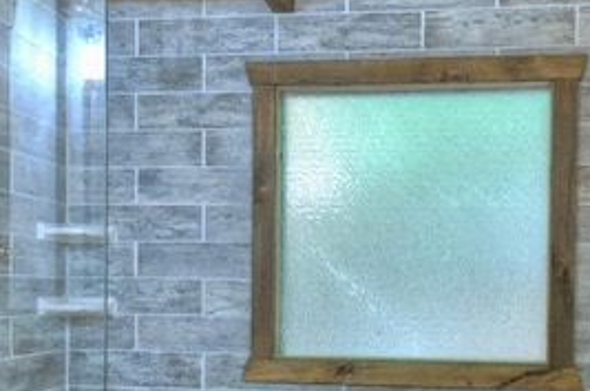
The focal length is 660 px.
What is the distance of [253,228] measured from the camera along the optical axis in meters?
2.78

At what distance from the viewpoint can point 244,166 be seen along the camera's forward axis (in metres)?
2.85

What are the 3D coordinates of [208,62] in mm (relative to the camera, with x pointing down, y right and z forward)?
(-529, -338, 2959)

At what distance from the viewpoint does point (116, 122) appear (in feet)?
9.86

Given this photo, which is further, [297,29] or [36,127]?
[297,29]

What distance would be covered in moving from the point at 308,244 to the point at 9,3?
1279mm

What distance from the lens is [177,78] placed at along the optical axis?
9.80 feet

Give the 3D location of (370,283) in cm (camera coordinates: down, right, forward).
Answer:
(36, 31, 265)

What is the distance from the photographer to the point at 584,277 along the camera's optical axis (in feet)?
8.04

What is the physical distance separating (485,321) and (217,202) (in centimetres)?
121

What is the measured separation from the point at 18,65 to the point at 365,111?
1.26m

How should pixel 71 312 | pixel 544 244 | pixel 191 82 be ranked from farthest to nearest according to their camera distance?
1. pixel 191 82
2. pixel 544 244
3. pixel 71 312

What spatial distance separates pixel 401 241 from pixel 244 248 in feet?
2.14

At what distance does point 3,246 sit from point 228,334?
0.99 meters

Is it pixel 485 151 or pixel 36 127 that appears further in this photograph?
pixel 485 151

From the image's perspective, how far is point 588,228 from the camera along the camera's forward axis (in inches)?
97.3

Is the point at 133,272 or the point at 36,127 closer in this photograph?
the point at 36,127

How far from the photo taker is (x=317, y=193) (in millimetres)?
2765

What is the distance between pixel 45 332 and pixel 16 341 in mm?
116

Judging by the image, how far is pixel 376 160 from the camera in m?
2.73

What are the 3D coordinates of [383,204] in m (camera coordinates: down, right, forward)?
(0.04, 0.36, 2.68)

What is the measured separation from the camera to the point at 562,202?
2.49 metres

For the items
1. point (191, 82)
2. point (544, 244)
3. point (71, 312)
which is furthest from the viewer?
point (191, 82)
